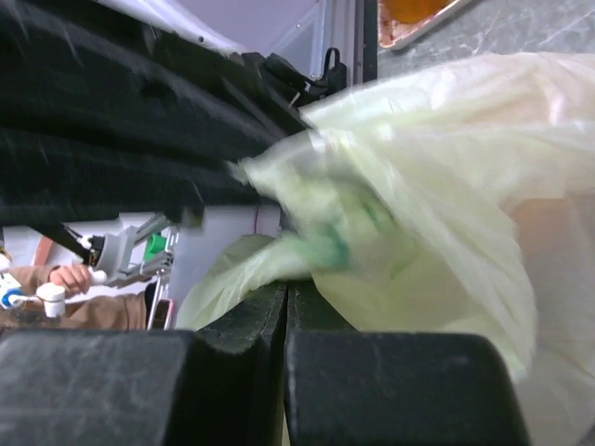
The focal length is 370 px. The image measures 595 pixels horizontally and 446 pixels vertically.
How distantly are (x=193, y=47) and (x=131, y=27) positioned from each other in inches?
0.80

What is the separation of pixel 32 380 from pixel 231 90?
117mm

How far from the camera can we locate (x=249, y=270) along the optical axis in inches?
4.57

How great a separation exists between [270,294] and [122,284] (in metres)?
1.06

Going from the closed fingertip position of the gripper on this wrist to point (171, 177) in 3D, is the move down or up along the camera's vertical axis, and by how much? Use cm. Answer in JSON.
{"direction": "up", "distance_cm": 3.1}

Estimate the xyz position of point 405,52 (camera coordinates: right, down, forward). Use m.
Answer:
(0.117, -0.196, 0.421)

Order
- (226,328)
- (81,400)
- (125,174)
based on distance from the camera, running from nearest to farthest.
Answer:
(81,400)
(226,328)
(125,174)

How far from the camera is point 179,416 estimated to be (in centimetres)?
3.2

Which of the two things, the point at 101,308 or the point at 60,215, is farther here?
the point at 101,308

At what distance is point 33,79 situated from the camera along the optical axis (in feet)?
0.28

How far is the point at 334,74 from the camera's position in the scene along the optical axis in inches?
19.24

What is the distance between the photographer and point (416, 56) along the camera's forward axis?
405 millimetres

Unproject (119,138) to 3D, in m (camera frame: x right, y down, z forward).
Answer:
(-0.049, -0.022, 0.097)

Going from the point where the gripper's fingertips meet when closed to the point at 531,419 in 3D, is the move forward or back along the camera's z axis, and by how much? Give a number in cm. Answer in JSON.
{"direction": "forward", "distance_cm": 6.1}

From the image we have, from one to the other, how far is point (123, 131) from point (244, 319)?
0.06 m

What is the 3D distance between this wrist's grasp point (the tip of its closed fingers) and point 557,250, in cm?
17.1

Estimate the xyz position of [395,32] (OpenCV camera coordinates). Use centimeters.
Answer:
(11.0, -22.7, 43.7)

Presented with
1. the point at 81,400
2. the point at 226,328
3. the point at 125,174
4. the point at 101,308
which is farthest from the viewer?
the point at 101,308

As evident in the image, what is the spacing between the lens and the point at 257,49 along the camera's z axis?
2.422 ft

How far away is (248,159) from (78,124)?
0.04 metres

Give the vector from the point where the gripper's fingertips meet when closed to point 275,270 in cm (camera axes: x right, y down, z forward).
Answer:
(-0.3, -0.3, -3.8)

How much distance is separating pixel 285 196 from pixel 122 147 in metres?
0.05

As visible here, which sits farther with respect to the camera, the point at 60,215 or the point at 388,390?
the point at 60,215

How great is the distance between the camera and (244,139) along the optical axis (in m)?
0.10

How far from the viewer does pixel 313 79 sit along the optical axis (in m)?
0.55

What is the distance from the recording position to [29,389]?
3.1 centimetres

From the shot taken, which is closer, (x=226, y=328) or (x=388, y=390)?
(x=388, y=390)
